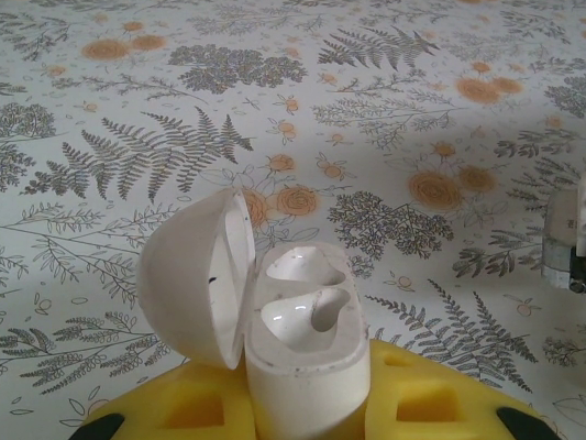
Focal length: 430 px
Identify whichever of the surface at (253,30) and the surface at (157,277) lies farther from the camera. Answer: Of the surface at (253,30) and the surface at (157,277), the one with the larger depth is the surface at (253,30).
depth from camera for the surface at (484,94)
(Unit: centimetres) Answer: In this image, the depth of the surface at (484,94) is roughly 42.4 cm.
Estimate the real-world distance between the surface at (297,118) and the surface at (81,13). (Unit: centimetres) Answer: Taking depth into account, the surface at (297,118) and the surface at (81,13) are 27.6 cm apart.
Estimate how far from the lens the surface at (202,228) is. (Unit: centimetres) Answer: From the lens, the surface at (202,228) is about 7.4 cm away.
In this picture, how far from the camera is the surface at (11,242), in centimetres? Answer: The surface at (11,242) sits 25.1 cm from the camera.
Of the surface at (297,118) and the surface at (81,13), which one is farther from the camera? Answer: Comparing how far the surface at (81,13) and the surface at (297,118) are from the camera, the farther is the surface at (81,13).
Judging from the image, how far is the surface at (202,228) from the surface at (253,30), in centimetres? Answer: A straight line from the surface at (202,228) to the surface at (253,30) would be 44.1 cm long.
